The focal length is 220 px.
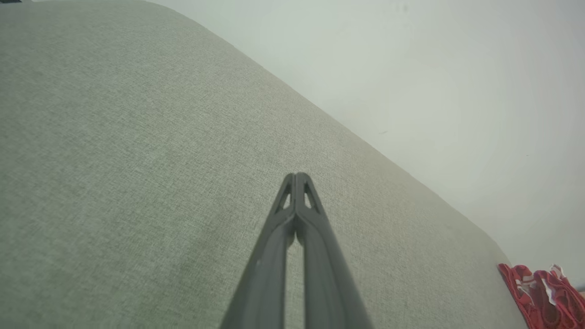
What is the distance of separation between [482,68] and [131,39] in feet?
2.34

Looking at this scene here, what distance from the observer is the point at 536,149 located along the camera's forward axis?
61.2 centimetres

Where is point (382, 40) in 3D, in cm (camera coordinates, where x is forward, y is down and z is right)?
(52.1, -32.1, 21.4)

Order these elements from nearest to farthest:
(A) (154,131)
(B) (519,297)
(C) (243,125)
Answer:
(A) (154,131), (C) (243,125), (B) (519,297)

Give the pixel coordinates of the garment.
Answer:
(543, 292)

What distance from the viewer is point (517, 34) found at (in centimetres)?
46.8

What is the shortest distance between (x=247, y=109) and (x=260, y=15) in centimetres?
39.0

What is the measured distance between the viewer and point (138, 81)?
0.21m

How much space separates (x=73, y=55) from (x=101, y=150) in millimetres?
118

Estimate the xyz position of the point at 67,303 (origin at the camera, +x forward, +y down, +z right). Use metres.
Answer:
(0.105, 0.066, -0.115)

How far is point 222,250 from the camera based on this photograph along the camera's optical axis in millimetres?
161

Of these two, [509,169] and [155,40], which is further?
[509,169]

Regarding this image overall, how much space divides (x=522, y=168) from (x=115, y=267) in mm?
974

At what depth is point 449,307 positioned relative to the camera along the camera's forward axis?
0.851 feet

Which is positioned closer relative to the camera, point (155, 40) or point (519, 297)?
point (155, 40)

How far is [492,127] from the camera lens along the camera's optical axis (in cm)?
59.8

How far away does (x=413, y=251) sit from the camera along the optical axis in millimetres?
285

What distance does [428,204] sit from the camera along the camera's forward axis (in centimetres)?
42.3
